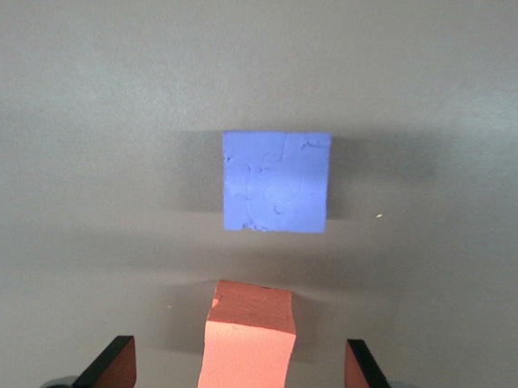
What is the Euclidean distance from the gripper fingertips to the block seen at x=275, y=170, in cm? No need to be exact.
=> Something like 10 cm.
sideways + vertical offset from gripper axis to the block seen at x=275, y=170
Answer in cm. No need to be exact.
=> The gripper should go 2 cm right and 9 cm up.
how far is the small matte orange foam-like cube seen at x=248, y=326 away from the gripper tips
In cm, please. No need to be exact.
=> 7 cm, roughly.
